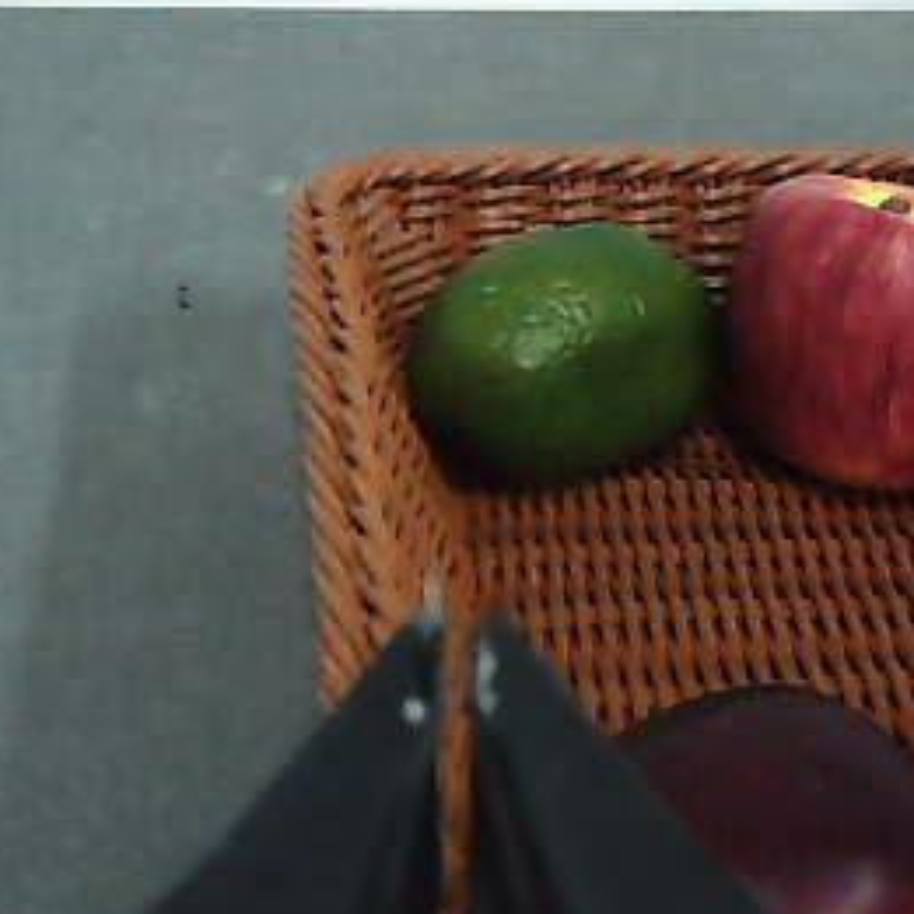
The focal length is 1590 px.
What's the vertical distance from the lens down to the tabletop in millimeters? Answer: 224 millimeters.
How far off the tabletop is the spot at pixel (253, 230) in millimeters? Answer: 0 millimeters.
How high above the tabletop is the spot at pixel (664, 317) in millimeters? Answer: 54 millimeters.
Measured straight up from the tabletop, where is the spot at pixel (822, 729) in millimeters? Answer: 69 millimeters.
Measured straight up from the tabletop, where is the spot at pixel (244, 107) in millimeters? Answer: 0 millimeters.
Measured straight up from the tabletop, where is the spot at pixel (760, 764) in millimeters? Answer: 69 millimeters.
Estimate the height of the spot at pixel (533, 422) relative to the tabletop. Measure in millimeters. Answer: 39 millimeters.
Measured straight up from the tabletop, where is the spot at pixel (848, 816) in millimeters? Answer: 68 millimeters.
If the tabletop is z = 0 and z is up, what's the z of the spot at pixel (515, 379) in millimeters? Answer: 49 millimeters.
